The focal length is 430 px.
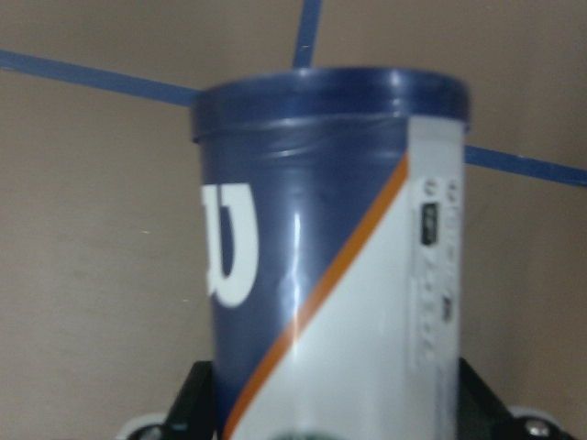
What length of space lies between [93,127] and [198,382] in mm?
159

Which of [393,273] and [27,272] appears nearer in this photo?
[393,273]

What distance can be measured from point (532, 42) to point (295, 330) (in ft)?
0.690

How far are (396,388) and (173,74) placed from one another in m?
0.189

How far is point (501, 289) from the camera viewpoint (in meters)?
0.240

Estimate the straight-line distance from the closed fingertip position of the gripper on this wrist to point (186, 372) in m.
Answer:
0.114

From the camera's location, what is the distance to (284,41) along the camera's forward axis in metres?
0.224

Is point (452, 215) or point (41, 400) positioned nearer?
point (452, 215)

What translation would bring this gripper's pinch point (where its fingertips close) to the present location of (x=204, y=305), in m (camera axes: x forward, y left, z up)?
(0.078, 0.063, 0.010)

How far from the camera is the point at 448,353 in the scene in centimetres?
12.9

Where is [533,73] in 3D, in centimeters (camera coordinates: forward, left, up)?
(22.7, -12.8, 7.9)

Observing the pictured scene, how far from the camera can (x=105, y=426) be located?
0.246 metres

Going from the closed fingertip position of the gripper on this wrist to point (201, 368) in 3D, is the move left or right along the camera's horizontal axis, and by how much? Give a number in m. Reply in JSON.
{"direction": "left", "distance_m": 0.043}

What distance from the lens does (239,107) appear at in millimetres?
110

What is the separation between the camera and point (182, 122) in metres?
0.228

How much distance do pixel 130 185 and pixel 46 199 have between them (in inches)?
1.84

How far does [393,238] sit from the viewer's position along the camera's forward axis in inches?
4.36

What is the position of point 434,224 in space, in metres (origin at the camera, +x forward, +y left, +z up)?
(0.118, -0.039, -0.001)

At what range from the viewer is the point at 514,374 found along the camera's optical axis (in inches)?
9.68

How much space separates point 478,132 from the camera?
9.07 inches

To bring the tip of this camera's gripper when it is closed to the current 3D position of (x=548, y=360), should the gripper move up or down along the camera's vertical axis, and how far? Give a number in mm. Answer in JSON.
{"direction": "down", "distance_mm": 23}

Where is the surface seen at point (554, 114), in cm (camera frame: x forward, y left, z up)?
(23.0, -14.1, 5.8)

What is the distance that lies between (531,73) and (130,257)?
239 millimetres

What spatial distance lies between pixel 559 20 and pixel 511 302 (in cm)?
15.5
